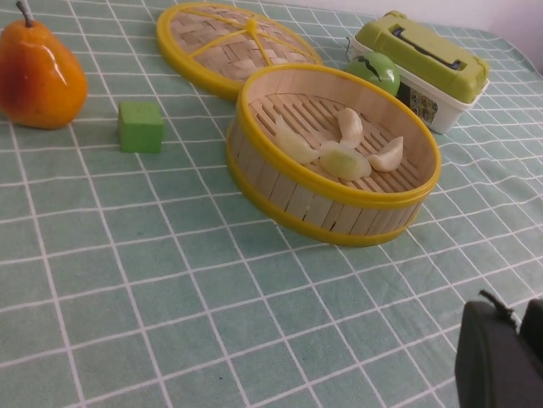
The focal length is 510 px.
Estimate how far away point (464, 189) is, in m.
0.67
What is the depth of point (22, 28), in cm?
41.1
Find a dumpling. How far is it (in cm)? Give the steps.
Position in the image: (343, 160)
Opposite edges: (320, 152), (370, 173)
Apparent size = sqrt((370 - 320)**2 + (173 - 152)**2) = 54 px
Actual size ~ 5.7 cm
Distance = focal length * actual size / apparent size = 510 * 5.7 / 54 = 53.8 cm
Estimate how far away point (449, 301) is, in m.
0.50
